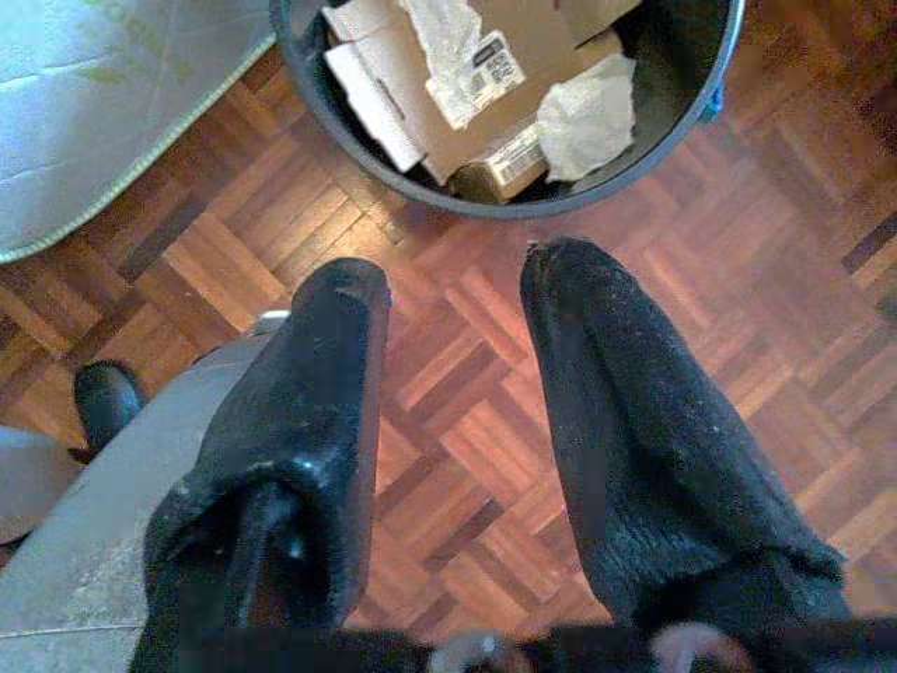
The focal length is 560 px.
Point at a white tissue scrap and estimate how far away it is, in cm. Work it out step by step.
Position in the image: (586, 115)
Opposite edges: (585, 70), (585, 174)
Span in the image = 174 - 70 = 104 px
Real span ≈ 8.2 cm
Distance from the camera = focal length × real span / span in the image = 560 × 8.2 / 104 = 44.2 cm
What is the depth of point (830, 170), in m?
0.66
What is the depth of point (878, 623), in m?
0.06
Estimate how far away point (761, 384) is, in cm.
69.4
